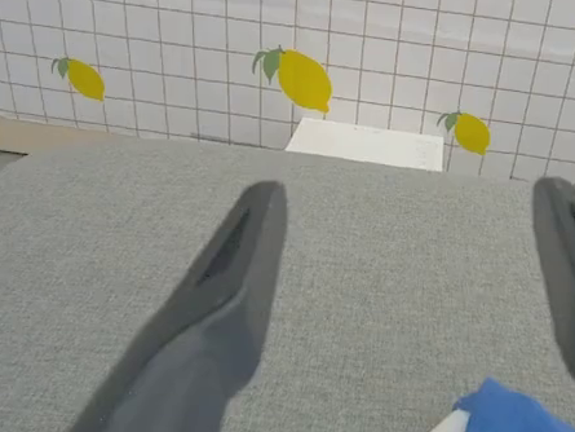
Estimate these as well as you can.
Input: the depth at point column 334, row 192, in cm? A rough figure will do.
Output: 38cm.
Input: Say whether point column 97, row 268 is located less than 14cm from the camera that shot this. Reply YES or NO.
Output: NO.
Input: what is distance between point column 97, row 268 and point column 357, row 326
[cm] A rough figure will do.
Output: 13cm.
